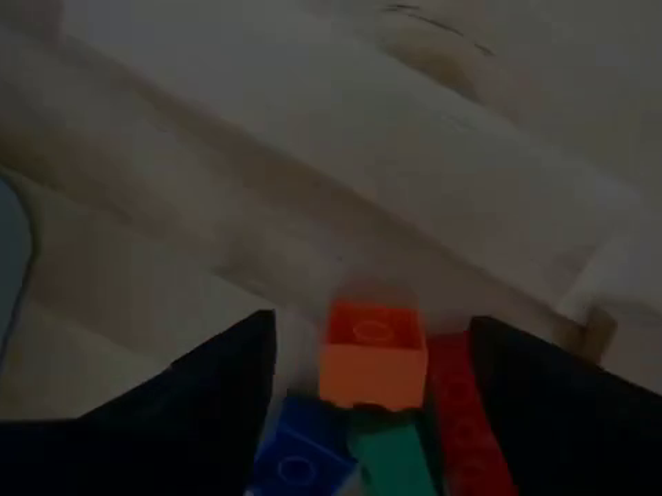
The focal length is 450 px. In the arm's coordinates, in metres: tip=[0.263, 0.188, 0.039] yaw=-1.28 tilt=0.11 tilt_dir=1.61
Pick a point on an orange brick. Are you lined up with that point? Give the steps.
Orange brick: at (373, 364)
Spot straight below the gripper: (381, 257)
Error right in the picture ~ -0.001 m
Error up in the picture ~ -0.022 m
Picture right, in the arm's axes = (cos(yaw), sin(yaw)) = (cos(-1.28), sin(-1.28)) = (0.287, -0.958)
Picture up, in the arm's axes = (-sin(yaw), cos(yaw)) = (0.958, 0.287)
Move = error right * picture right + error up * picture up = -0.001 * (0.287, -0.958) + (-0.022) * (0.958, 0.287) = (-0.021, -0.005) m
Goal = tip + move = (0.263, 0.188) + (-0.021, -0.005) = (0.242, 0.183) m
Distance to move = sqrt((-0.021)**2 + (-0.005)**2) = 0.022 m
Lined up (within 0.02 m)? 0.022 >= 0.02, so no
